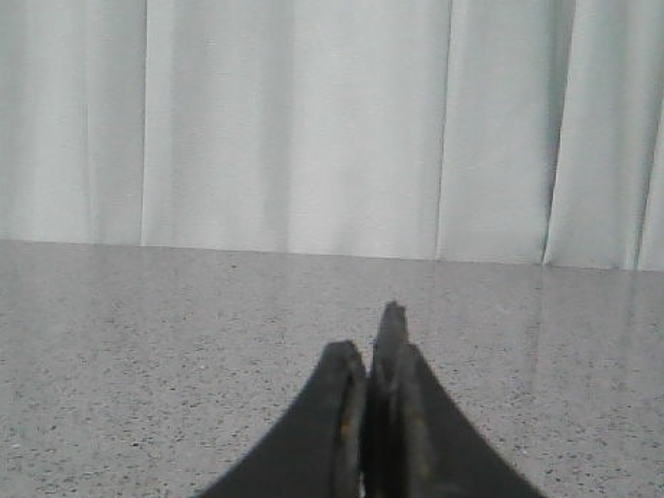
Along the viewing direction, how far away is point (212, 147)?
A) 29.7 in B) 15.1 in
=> A)
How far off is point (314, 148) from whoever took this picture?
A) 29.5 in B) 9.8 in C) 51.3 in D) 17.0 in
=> A)
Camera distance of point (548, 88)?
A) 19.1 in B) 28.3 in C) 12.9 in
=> B)
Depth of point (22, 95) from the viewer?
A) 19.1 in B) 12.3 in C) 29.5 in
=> C)
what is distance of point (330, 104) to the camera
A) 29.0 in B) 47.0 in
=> A)
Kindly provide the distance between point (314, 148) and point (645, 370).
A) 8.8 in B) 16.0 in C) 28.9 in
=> B)
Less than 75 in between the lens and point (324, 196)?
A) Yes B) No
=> A)
